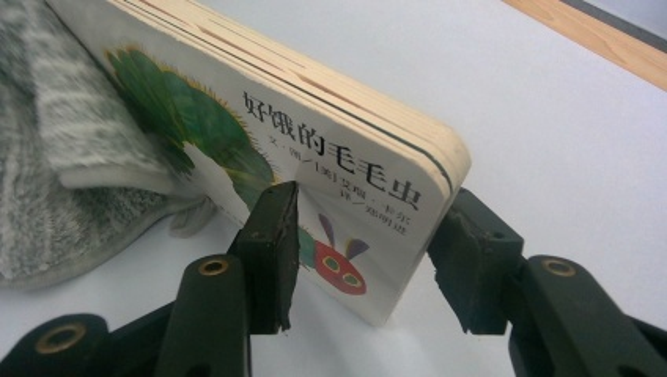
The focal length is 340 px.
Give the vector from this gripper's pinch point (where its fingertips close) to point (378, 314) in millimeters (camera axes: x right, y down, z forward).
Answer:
(12, 51, 42)

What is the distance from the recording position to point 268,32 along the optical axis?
314mm

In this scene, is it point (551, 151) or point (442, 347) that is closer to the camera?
point (442, 347)

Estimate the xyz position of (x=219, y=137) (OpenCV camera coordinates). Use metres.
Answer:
(-0.040, -0.018, 0.120)

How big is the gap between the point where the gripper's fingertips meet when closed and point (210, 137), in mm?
63

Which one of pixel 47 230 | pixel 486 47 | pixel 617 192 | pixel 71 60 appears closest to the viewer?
pixel 71 60

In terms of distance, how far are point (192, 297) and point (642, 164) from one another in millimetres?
285

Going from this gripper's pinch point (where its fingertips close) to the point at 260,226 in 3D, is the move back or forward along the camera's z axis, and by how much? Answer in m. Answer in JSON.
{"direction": "back", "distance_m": 0.036}

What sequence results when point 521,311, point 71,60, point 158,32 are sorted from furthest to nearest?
point 71,60, point 158,32, point 521,311

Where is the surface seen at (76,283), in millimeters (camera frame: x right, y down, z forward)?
(-137, 51, 181)

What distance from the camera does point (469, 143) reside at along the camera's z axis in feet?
0.770

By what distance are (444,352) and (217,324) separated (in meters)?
0.139

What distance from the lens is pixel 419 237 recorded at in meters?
0.082

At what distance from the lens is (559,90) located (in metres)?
0.266

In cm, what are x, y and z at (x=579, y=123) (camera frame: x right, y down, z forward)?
(17.9, -4.7, 24.6)

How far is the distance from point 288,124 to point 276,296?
0.131ft

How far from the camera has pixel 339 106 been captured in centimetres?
7.4

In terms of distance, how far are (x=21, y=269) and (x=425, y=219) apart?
0.213 m

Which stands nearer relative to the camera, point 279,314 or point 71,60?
point 279,314

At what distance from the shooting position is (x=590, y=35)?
1.111ft

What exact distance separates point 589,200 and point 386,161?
20.1cm

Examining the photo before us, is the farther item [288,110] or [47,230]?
[47,230]

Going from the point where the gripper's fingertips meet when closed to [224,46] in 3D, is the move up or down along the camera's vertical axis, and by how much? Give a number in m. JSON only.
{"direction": "up", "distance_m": 0.042}

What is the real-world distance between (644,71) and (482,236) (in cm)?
36.6

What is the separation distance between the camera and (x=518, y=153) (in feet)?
0.753

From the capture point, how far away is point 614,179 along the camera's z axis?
21.7 cm

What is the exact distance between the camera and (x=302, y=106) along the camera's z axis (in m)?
0.076
